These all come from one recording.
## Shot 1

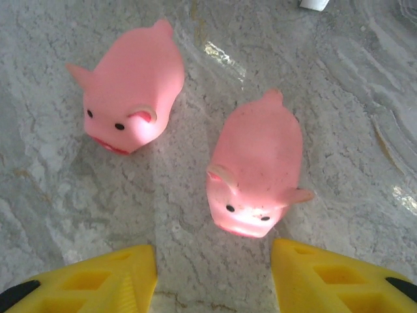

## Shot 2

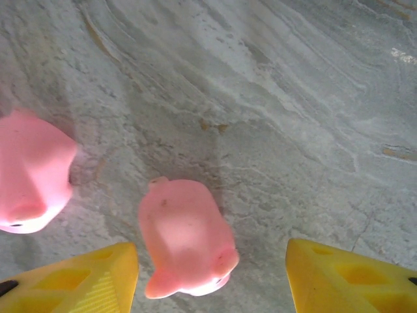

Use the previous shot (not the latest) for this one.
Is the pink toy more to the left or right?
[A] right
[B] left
[B] left
